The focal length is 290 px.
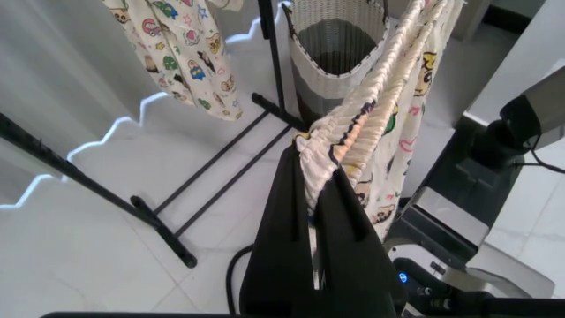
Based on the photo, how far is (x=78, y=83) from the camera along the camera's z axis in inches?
45.21

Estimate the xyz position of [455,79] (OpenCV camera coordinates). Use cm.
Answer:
(83.5, -38.8, 135.3)

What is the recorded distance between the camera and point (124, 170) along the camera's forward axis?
124.9cm

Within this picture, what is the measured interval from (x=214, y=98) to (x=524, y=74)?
989 millimetres

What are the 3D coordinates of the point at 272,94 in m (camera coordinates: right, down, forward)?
(-0.043, -0.323, 1.413)

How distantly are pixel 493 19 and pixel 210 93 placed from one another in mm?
1610

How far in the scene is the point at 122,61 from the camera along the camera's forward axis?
1.23 meters

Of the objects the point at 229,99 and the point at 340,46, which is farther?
the point at 340,46

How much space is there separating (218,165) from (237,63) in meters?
0.63

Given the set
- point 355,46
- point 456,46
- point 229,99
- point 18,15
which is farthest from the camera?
point 456,46

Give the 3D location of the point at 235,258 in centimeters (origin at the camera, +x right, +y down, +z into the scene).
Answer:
(-16.3, 35.0, 101.7)

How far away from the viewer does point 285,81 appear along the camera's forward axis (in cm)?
144.2

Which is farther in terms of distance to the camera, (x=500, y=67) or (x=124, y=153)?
(x=124, y=153)

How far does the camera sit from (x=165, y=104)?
1425mm

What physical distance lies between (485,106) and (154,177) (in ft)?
4.43

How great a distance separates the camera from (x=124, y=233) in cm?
109.8

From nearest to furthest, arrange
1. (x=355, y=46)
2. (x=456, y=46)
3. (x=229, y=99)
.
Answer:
(x=229, y=99)
(x=355, y=46)
(x=456, y=46)

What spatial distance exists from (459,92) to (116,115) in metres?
1.61

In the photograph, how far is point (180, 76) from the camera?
79.5 centimetres

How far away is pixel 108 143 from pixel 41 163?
0.863ft

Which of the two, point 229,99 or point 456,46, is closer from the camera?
point 229,99

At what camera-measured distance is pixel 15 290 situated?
3.340 ft

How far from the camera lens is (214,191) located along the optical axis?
116.2cm
